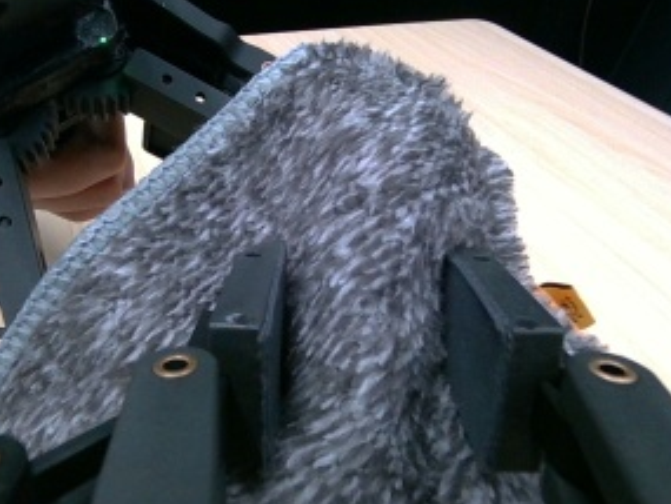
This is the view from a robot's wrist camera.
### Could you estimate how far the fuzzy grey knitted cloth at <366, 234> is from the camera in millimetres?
Approximately 111 mm

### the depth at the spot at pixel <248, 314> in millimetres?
Approximately 72 mm

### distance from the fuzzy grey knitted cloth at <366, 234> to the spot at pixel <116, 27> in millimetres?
Approximately 94 mm

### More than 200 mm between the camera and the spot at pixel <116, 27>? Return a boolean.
False

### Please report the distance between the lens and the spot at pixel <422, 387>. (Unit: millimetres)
Approximately 87 mm

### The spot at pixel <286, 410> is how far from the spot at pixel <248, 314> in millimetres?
Approximately 20 mm

